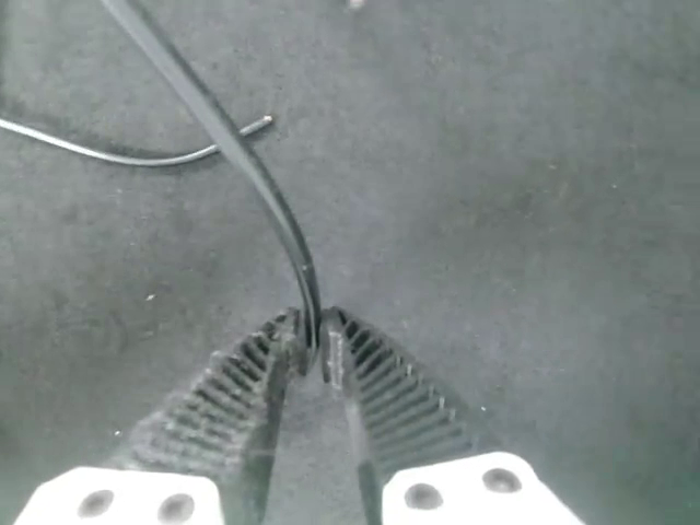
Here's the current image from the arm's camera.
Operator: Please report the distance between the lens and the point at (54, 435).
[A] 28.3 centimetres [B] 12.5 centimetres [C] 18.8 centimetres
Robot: C
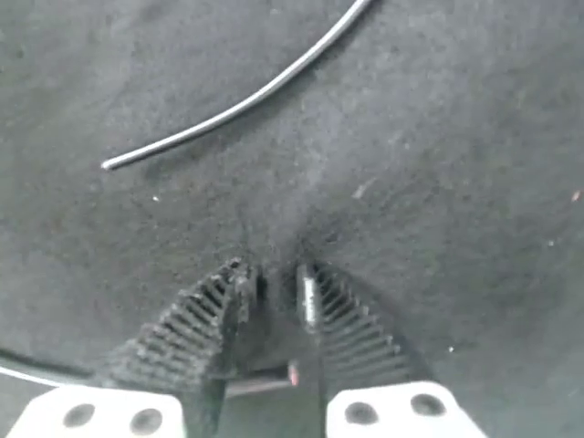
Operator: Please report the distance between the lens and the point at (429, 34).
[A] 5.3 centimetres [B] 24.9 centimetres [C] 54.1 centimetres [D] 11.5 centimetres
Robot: D
